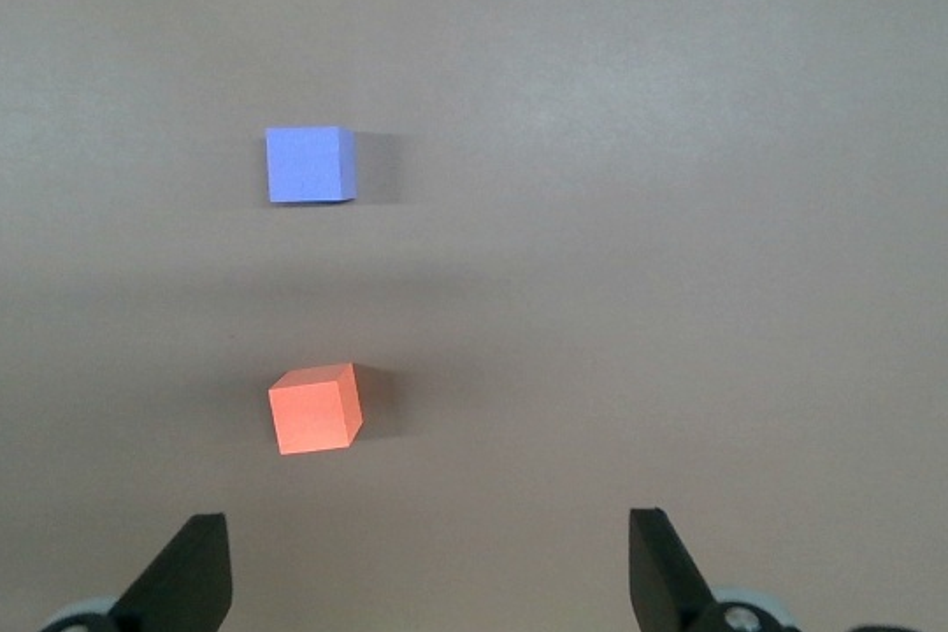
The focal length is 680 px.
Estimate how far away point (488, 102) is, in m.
0.597
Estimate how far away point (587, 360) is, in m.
0.630
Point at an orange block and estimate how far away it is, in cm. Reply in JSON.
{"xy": [316, 404], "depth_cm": 58.2}
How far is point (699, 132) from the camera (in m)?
0.595
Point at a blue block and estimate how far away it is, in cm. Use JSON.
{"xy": [313, 167], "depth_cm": 55.2}
